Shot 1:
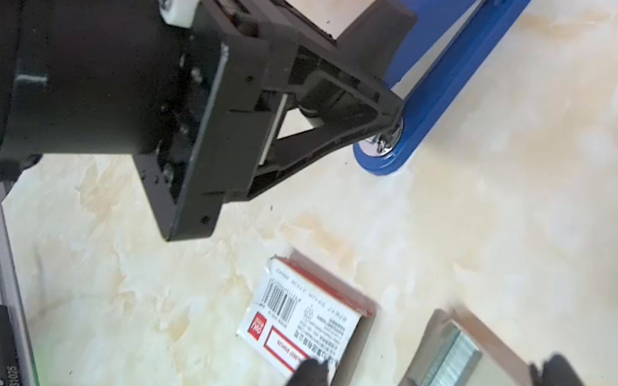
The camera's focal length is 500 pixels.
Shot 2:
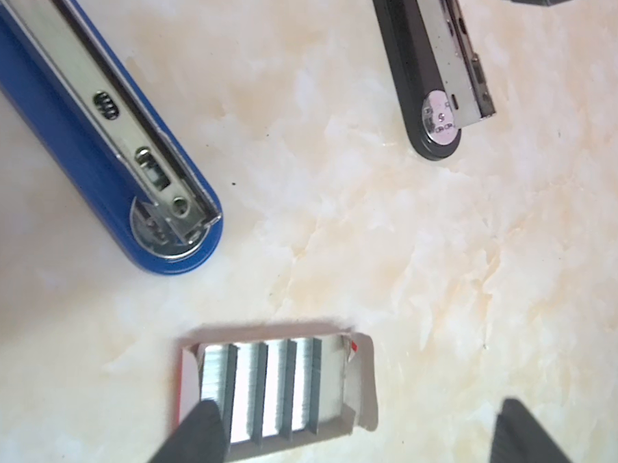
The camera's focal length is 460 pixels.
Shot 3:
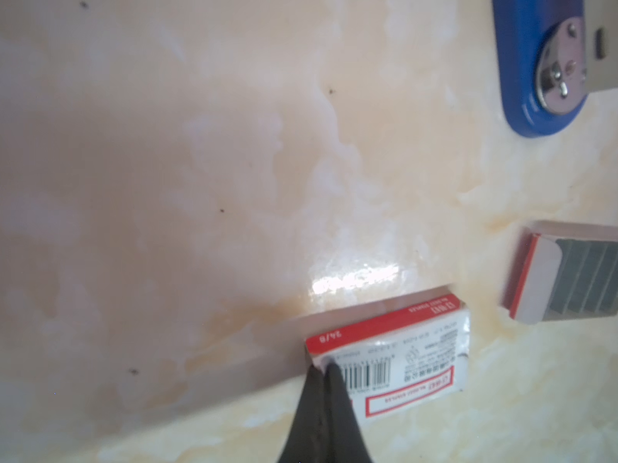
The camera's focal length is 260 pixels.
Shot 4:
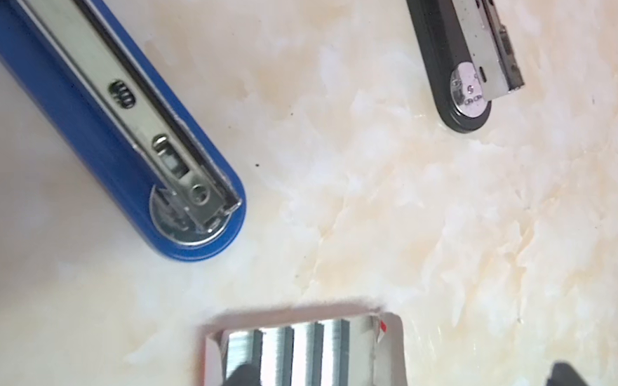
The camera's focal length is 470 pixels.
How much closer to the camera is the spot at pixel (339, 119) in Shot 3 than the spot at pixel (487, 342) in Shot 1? 11.7 cm
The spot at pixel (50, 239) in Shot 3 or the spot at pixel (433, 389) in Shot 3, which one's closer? the spot at pixel (50, 239) in Shot 3
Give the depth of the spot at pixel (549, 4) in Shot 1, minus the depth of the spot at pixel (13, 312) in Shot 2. 4.9 cm
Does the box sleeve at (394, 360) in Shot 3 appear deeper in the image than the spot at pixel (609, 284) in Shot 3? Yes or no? no
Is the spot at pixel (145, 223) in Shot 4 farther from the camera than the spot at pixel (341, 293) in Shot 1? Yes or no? no
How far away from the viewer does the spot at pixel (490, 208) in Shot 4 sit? approximately 25.6 cm
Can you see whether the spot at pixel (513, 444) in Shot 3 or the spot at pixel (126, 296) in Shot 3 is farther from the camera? the spot at pixel (513, 444) in Shot 3
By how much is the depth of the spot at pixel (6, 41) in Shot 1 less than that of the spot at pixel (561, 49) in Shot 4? 14.8 cm
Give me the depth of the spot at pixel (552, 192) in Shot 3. approximately 11.2 cm
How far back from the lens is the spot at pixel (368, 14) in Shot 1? approximately 20.9 cm
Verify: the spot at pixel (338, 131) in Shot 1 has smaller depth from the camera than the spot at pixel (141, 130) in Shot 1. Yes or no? no
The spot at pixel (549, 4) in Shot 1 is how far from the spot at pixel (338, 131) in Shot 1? approximately 11.7 cm
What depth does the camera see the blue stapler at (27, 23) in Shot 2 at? approximately 13.8 cm
